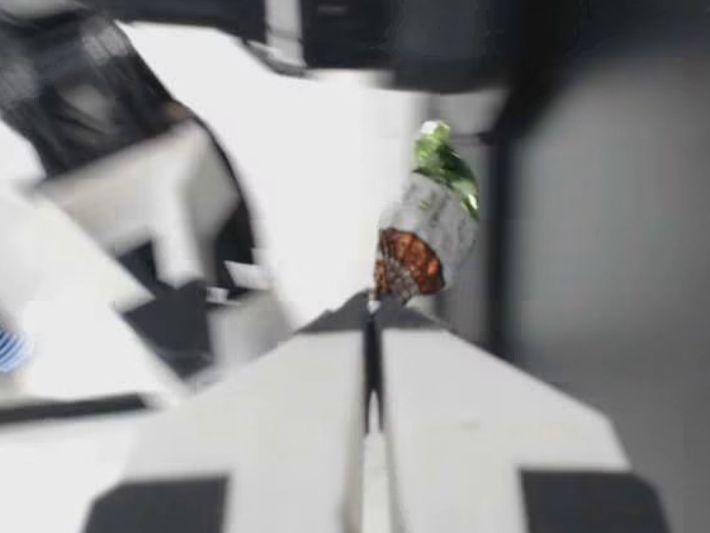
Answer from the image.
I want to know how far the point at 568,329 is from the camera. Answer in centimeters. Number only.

58.8

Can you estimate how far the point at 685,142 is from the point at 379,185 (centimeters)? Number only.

59.0

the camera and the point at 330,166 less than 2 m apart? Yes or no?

yes

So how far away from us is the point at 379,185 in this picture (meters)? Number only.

0.983

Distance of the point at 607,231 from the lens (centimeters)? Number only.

50.4

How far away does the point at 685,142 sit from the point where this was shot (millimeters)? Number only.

411

